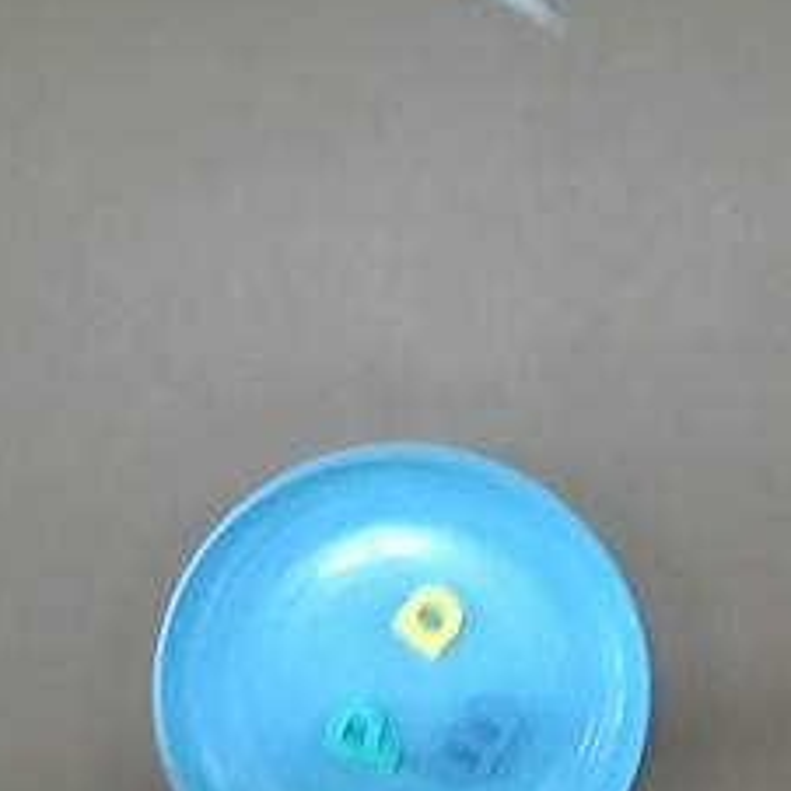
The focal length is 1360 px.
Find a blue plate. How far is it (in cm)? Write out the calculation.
Location: (404, 656)
Edge pixels: (155, 691), (649, 691)
Size in pixels = 649 - 155 = 494 px
Real size ≈ 19.7 cm
Depth = focal length * real size / size in pixels = 1360 * 19.7 / 494 = 54.2 cm
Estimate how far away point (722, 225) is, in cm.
55.1
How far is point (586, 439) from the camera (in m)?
0.558
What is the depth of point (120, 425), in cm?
55.5
